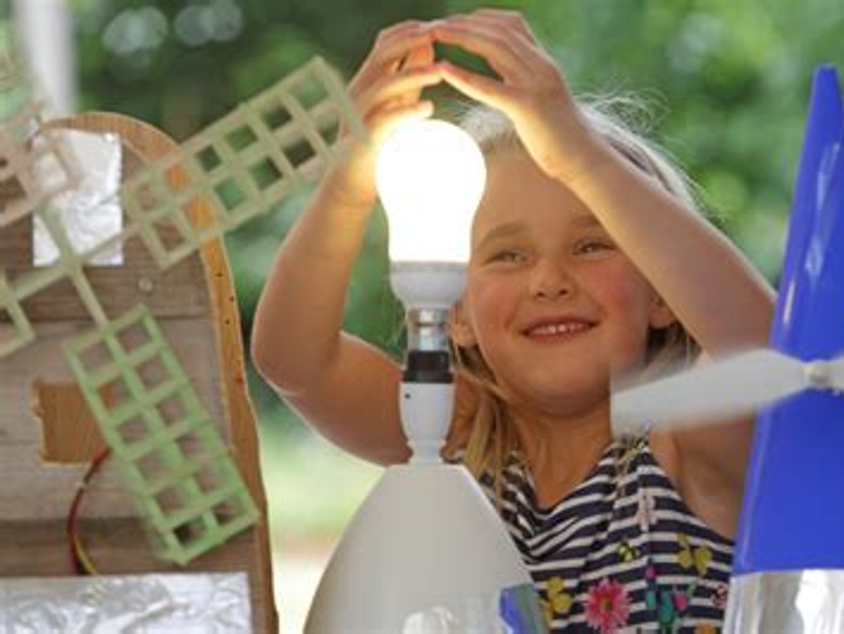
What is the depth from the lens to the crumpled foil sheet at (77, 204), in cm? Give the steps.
Edge pixels: (88, 132), (89, 264)
Actual size parallel to the image plane ≈ 7.5 cm
Size in the image = √((89 − 88)² + (264 − 132)²) = 132 px
Focal length ≈ 5210 px
Depth = focal length × actual size ÷ size in the image = 5210 × 7.5 ÷ 132 = 296.0 cm
